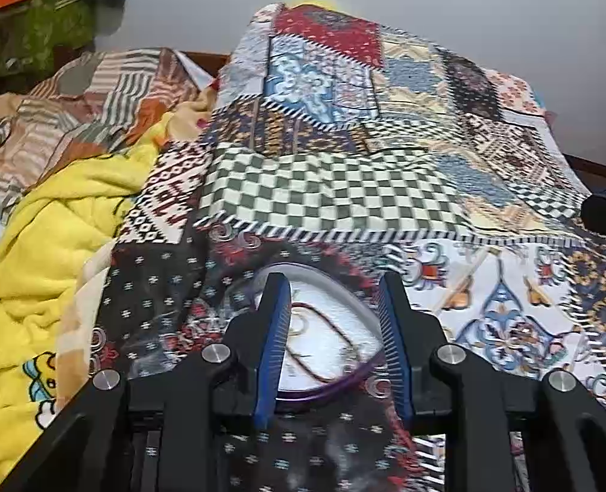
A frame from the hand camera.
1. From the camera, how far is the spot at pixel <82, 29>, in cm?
117.6
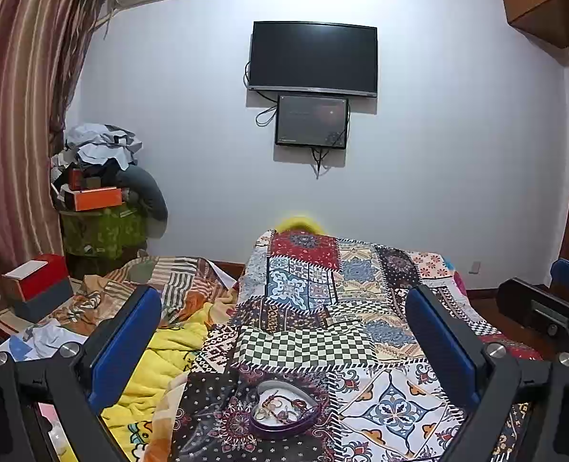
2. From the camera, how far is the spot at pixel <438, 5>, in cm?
129.0
